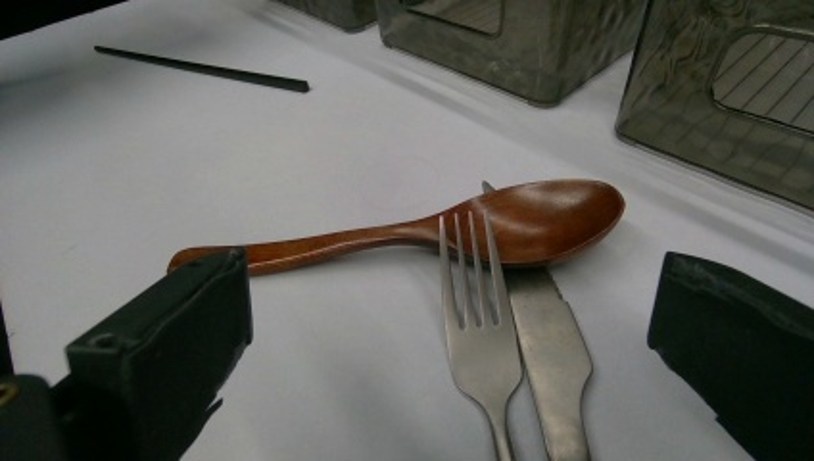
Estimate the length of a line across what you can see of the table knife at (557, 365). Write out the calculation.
Real span ≈ 2.1 cm
Edge pixels: (526, 373), (589, 358)
Apparent span = sqrt((589 - 526)^2 + (373 - 358)^2) = 65 px
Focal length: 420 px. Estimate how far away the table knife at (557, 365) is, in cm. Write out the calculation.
Distance from the camera = focal length * real span / apparent span = 420 * 2.1 / 65 = 13.6 cm
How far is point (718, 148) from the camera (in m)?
0.17
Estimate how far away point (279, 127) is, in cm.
25.2
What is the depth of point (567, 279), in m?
0.15
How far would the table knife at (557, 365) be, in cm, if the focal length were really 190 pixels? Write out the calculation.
Distance from the camera = focal length * real span / apparent span = 190 * 2.1 / 65 = 6.1 cm
